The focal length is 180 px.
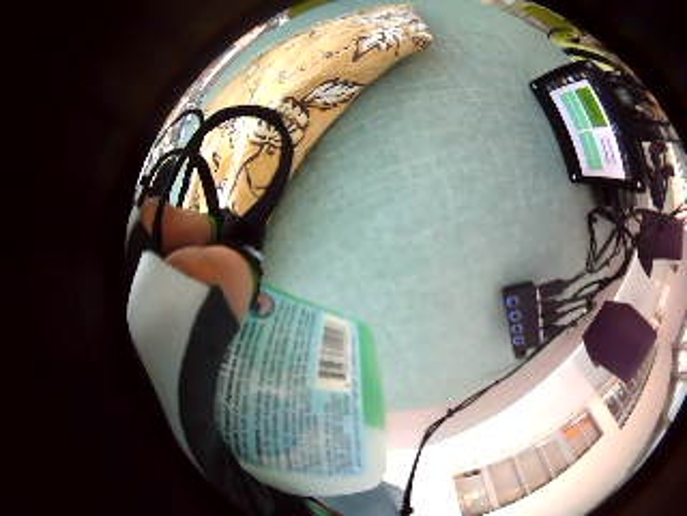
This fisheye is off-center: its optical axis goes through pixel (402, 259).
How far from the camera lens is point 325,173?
0.421ft

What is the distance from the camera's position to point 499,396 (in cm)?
29.0

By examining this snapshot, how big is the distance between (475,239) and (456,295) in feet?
0.198

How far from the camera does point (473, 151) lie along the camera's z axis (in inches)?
4.88

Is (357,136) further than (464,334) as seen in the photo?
No

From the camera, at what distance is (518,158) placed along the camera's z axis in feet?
0.405

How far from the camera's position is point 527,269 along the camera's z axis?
0.544 feet

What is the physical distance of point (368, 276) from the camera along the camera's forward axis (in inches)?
6.43

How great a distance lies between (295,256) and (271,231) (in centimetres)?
3.8

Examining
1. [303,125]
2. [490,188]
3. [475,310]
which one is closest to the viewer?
[303,125]

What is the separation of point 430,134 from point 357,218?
0.309ft

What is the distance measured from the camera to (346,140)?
0.119m

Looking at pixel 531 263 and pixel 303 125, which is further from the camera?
pixel 531 263

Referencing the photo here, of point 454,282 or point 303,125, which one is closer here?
point 303,125

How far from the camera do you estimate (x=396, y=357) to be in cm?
20.8

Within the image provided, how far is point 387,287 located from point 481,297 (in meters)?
0.102

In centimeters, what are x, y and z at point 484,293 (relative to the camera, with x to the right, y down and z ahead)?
(8.7, 3.6, 17.5)

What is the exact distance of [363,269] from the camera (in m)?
0.161

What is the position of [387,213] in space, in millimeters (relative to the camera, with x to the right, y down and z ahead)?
(-13, -38, 143)

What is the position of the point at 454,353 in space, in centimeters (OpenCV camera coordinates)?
(6.9, 12.6, 21.0)

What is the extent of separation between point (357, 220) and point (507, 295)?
0.557ft

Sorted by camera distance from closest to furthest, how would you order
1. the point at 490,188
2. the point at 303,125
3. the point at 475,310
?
the point at 303,125 < the point at 490,188 < the point at 475,310

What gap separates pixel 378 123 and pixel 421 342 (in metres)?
0.232
